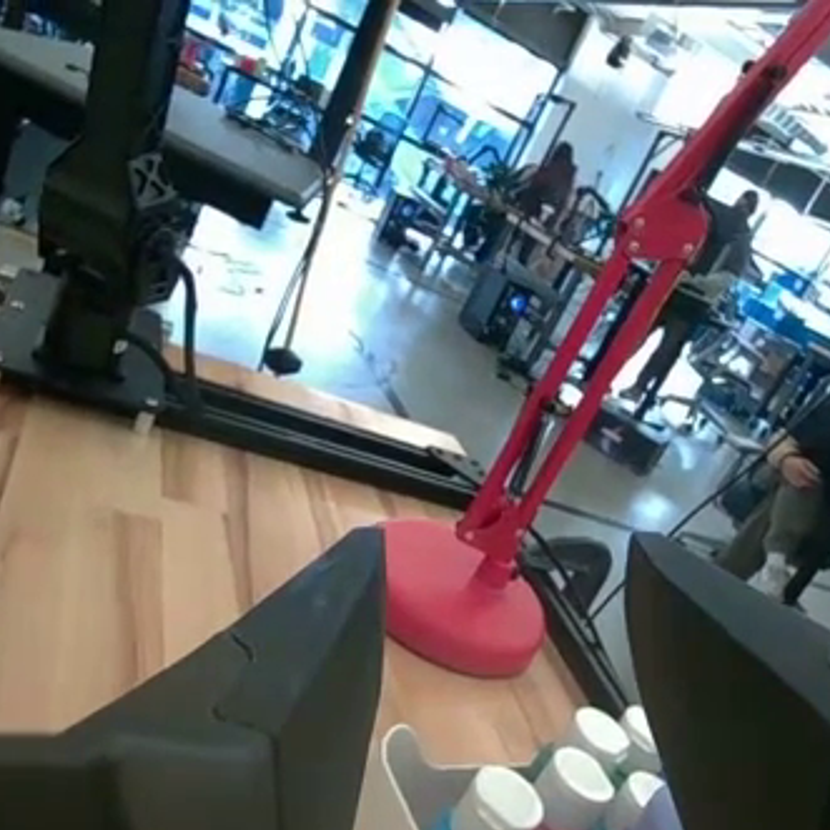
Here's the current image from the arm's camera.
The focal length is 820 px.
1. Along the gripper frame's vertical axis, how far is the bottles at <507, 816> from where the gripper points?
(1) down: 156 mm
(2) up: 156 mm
1
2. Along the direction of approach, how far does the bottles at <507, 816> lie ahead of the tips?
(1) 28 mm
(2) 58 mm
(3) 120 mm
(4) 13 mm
3
